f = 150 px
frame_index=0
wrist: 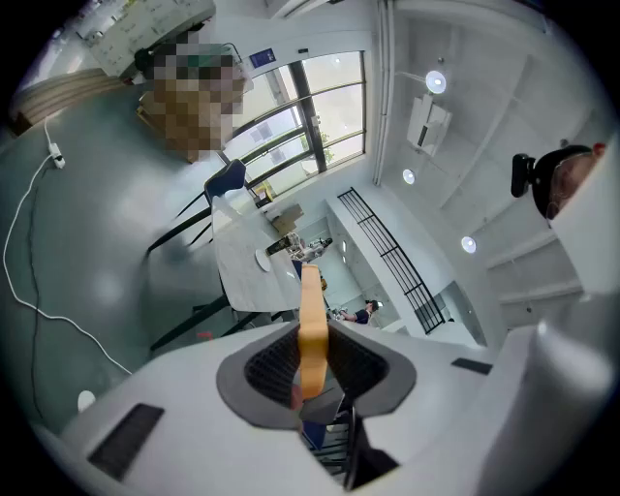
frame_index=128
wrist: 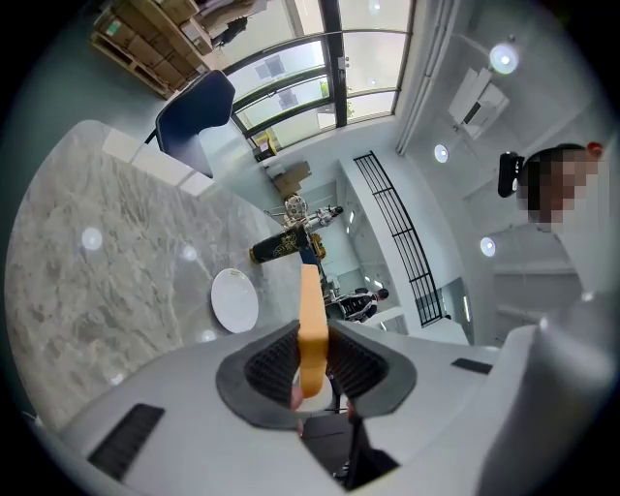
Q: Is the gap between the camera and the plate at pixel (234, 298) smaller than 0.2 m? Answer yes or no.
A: no
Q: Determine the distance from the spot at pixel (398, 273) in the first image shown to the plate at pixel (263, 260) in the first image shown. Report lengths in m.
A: 4.73 m
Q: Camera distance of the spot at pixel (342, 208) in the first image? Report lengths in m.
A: 5.40 m
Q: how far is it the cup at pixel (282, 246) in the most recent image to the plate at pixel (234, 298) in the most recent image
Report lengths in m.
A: 0.19 m
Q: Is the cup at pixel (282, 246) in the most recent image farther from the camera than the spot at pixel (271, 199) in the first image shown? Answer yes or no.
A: no
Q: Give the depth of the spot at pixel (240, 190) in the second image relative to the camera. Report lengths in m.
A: 2.18 m
